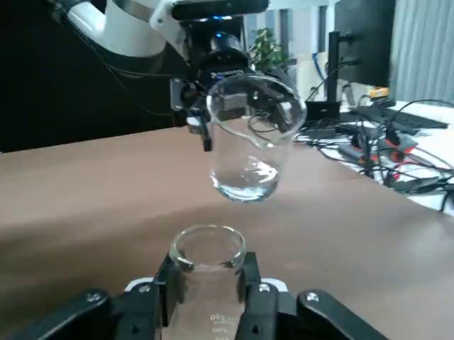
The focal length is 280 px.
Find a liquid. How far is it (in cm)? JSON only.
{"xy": [252, 184], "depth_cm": 30.8}
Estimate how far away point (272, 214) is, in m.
0.478
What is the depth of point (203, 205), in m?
0.539
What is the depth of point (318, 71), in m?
1.385
